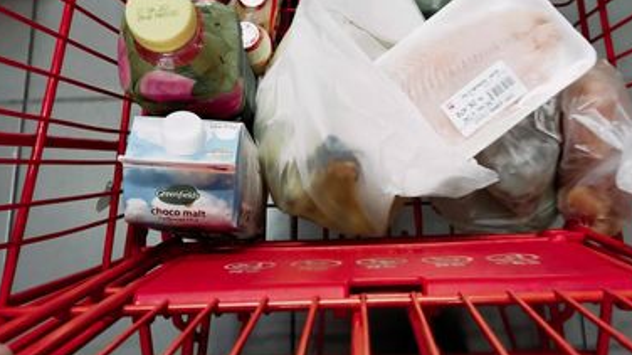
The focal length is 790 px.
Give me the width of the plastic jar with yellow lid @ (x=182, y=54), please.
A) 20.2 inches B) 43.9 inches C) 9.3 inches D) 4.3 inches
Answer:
D
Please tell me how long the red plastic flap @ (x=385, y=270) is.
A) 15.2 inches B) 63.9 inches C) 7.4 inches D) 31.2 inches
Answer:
A
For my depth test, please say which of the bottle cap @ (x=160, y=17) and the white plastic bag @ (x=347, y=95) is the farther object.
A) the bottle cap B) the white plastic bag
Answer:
B
